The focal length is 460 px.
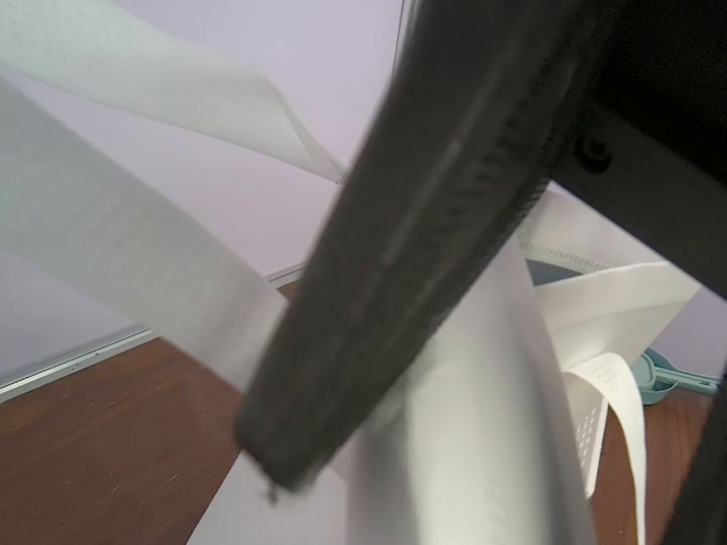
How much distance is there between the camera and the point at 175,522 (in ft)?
1.004

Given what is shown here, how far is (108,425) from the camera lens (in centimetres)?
37.3

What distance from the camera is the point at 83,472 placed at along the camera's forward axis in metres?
0.331

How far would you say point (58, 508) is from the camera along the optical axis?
307 millimetres

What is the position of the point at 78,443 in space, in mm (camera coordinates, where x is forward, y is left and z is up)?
(353, 214, -123)

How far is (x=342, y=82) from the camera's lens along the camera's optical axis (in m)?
0.623

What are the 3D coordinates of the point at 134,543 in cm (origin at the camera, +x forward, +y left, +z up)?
(29.0, 14.7, -16.4)

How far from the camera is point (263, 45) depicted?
1.697 ft

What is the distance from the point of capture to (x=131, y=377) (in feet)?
1.385

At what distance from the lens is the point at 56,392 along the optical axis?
39.5 centimetres

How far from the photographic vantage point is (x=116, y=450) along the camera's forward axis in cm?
35.2
